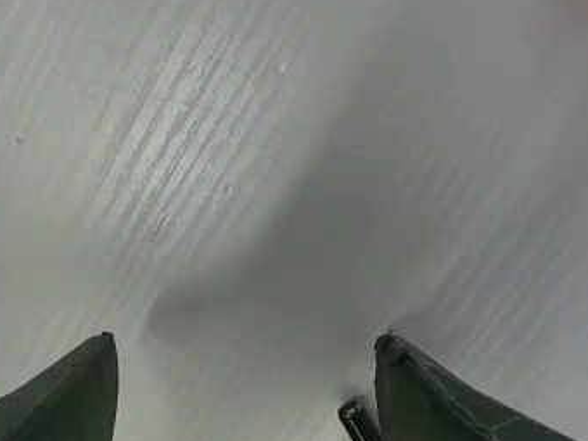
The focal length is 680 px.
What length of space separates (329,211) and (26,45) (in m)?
0.077

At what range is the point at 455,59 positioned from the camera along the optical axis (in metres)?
0.137

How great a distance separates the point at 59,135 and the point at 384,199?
75 mm

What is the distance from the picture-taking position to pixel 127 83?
148mm

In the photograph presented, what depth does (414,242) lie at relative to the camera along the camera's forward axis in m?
0.146

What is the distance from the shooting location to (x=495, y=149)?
0.140 meters

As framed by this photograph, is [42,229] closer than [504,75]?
No

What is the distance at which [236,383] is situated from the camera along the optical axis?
6.26 inches

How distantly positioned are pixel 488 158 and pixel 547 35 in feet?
0.082

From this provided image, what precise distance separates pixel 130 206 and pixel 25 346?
0.158ft

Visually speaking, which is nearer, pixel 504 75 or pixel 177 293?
pixel 504 75

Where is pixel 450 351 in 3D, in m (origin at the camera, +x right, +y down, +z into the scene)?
(0.034, 0.029, 0.149)

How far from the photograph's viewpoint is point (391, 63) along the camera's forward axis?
13.9 centimetres

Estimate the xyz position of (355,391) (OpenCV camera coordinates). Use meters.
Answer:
(0.014, 0.040, 0.155)

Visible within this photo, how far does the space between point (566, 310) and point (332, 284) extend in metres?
0.049

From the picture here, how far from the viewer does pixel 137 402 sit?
164mm

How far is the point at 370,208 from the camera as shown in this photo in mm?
146

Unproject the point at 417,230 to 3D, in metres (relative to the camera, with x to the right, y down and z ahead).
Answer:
(0.026, 0.002, 0.145)

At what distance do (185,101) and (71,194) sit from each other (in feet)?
0.117

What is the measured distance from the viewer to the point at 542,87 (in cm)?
13.6
